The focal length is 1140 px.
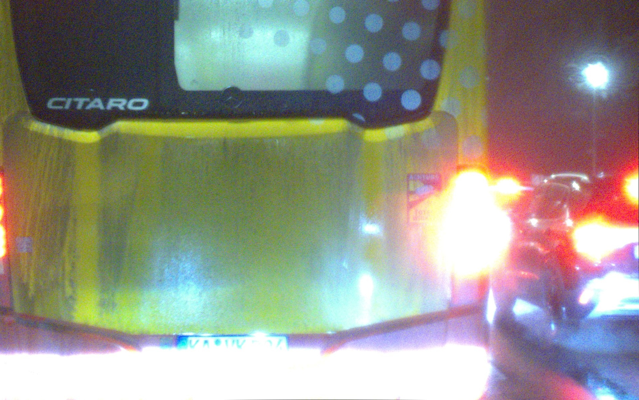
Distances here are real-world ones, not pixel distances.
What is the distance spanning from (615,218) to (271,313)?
5.45 meters

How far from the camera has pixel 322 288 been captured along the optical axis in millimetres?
5372

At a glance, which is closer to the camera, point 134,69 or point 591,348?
point 134,69

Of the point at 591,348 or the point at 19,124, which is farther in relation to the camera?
the point at 591,348

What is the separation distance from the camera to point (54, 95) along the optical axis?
535 cm

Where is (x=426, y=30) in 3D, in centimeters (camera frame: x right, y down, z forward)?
(52, -78, 541)

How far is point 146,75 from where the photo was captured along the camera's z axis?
5338 mm

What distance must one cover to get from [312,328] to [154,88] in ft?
4.42

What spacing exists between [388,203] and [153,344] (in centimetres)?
129

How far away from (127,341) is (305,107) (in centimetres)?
137

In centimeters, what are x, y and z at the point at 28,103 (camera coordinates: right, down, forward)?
(-137, -43, 539)

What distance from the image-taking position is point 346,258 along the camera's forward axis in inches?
212

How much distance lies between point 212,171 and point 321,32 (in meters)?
0.83

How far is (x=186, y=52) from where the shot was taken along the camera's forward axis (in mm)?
5334

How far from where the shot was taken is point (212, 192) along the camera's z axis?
17.6 feet

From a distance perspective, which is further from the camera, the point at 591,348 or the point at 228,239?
the point at 591,348

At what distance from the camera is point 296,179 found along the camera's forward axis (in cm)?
539

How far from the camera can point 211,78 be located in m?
5.38

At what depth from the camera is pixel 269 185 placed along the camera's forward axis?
17.6 feet

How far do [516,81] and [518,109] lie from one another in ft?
0.48

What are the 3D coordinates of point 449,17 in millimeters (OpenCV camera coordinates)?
(626, -835, 5389)
